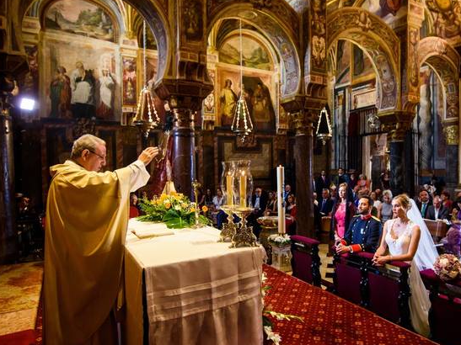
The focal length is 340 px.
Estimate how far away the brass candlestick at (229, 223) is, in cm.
268.8
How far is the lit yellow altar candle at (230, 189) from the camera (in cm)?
277.7
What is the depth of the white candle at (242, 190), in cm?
275.0
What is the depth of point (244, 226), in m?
2.570
